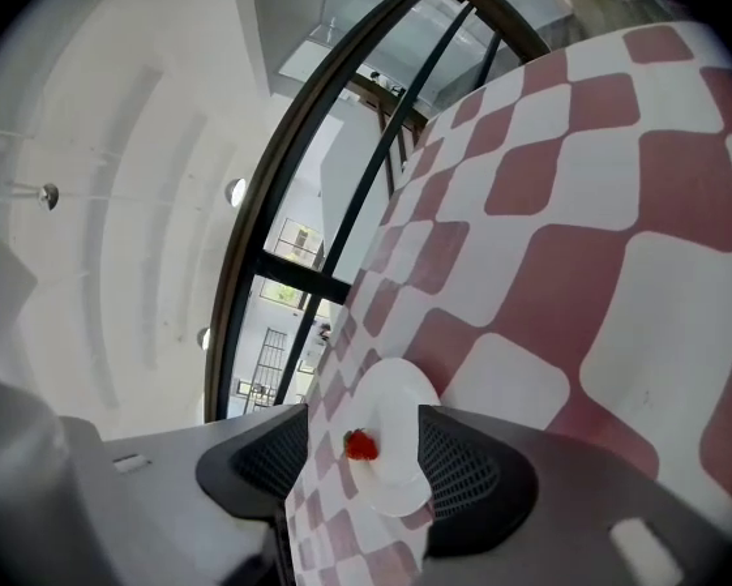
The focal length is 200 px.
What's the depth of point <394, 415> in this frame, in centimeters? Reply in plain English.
From where the picture was taken, point <394, 415> is about 17.4 cm away.
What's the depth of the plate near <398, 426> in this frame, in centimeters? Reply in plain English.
From where the picture was taken, the plate near <398, 426> is about 16.3 cm away.
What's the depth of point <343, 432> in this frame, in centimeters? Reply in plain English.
From where the picture was taken, point <343, 432> is about 24.3 cm away.
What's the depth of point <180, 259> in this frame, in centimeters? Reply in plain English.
From where the picture was taken, point <180, 259> is about 318.4 cm away.
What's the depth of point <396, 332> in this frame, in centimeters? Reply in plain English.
From where the picture was taken, point <396, 332> is about 22.7 cm away.
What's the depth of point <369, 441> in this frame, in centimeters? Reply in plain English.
From where the picture was taken, point <369, 441> is about 17.7 cm away.
